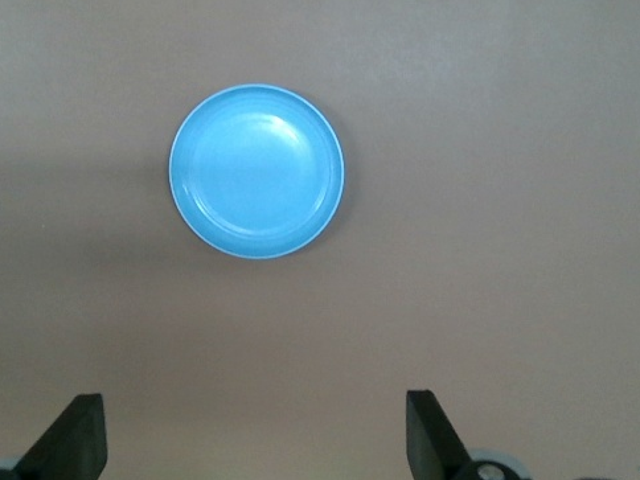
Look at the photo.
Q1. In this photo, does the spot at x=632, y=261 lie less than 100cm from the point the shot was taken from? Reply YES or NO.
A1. YES

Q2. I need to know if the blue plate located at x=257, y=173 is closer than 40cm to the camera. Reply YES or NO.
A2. NO

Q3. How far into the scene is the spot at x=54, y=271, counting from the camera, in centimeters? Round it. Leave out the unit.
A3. 62

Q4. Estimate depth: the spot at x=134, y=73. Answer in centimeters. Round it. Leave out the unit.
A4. 56

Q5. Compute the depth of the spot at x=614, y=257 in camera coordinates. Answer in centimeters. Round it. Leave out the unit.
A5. 62

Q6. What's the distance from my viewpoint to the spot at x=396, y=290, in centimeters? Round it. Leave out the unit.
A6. 63

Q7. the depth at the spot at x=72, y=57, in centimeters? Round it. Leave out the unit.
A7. 56

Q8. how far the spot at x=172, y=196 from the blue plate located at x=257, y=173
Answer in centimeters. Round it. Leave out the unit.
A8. 11

